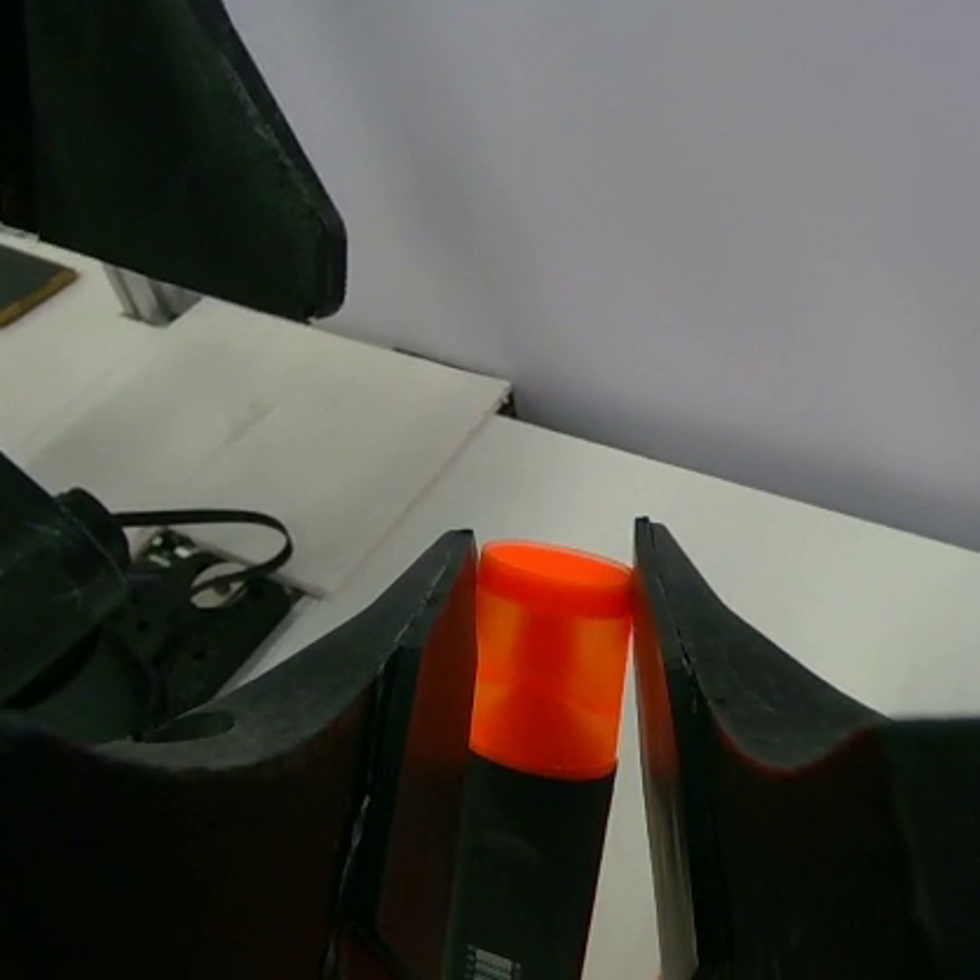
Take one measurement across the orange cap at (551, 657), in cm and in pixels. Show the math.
Physical span ~ 3.4 cm
Edges: (547, 773), (555, 546)
Apparent span = sqrt((555 - 547)**2 + (773 - 546)**2) = 227 px
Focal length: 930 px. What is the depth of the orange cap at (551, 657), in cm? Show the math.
Distance from the camera = focal length * physical span / apparent span = 930 * 3.4 / 227 = 13.9 cm
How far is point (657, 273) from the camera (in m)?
0.466
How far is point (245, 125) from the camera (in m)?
0.119
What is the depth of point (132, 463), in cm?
55.2
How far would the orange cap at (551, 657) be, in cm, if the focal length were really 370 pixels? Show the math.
Distance from the camera = focal length * physical span / apparent span = 370 * 3.4 / 227 = 5.5 cm
